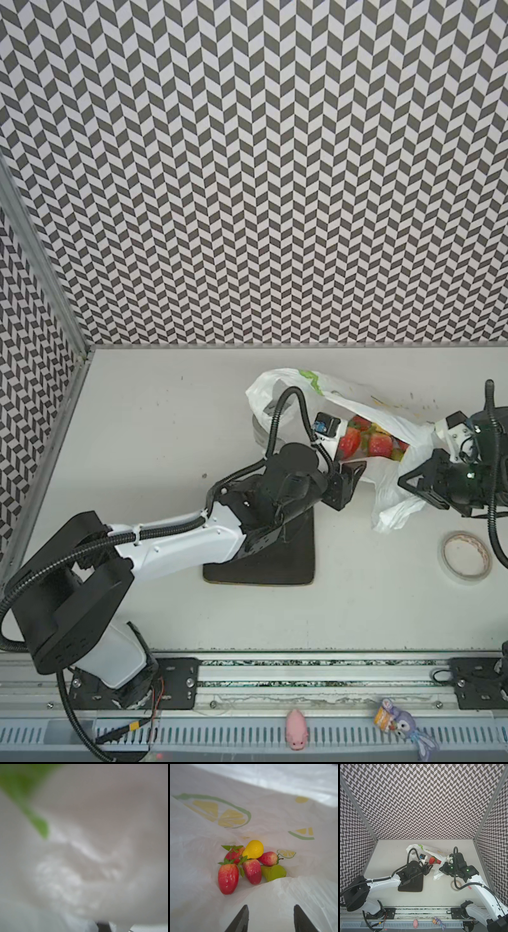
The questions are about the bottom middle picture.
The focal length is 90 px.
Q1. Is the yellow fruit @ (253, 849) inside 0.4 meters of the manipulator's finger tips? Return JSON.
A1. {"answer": true}

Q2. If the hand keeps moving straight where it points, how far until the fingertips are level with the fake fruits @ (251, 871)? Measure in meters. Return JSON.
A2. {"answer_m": 0.166}

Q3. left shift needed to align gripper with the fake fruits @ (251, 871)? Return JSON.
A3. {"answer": true}

